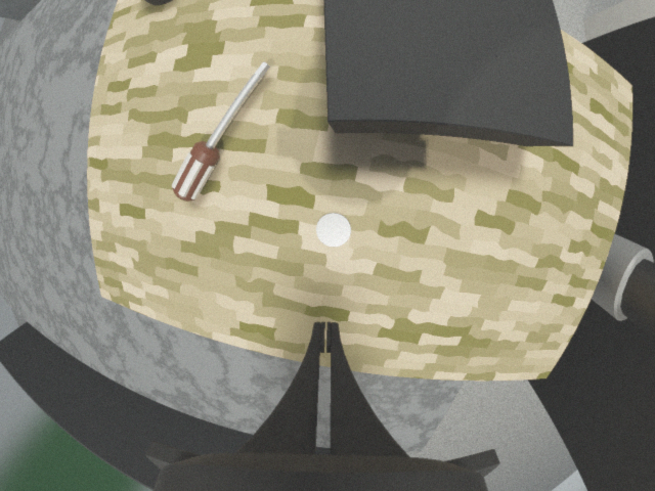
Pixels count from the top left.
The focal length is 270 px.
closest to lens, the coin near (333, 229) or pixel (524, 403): The coin near (333, 229)
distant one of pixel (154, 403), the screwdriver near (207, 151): Pixel (154, 403)
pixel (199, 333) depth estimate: 23.6 cm
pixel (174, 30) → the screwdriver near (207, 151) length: 12.9 cm
